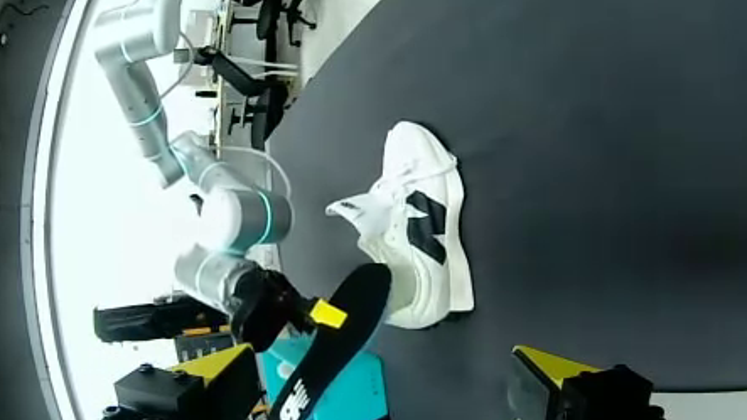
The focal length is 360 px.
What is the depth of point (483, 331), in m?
0.449
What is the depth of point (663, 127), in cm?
24.6
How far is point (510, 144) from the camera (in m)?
0.402
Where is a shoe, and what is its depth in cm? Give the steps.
Pixel: (408, 213)
Edges: (366, 253), (463, 201)
Size in the image = sqrt((463 - 366)**2 + (253 - 201)**2) = 110 px
Physical size ~ 14.6 cm
Distance = focal length * physical size / size in the image = 360 * 14.6 / 110 = 47.8 cm
